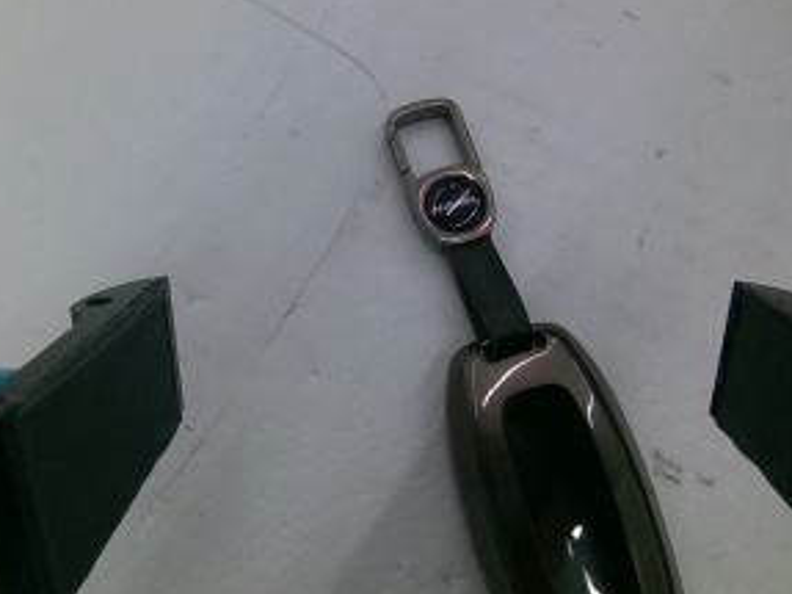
**Question:** how long the short black strap in real life
Round it.
**Answer:** 3 centimeters

**Question:** Can you estimate how far the short black strap at [495, 305] is from the round black badge at [453, 197]? Round it.
**Answer:** 3 centimeters

